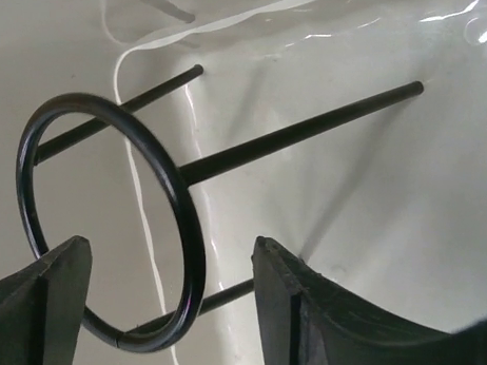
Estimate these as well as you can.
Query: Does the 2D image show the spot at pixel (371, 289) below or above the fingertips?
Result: below
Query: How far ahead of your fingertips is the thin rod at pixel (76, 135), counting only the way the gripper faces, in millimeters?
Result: 70 millimeters
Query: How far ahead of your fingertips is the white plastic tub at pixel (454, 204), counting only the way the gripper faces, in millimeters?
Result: 33 millimeters
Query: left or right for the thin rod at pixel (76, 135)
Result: left
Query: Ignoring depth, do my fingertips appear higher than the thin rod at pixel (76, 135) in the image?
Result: no
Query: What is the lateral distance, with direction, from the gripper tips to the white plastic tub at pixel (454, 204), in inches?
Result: 4.6 inches to the right
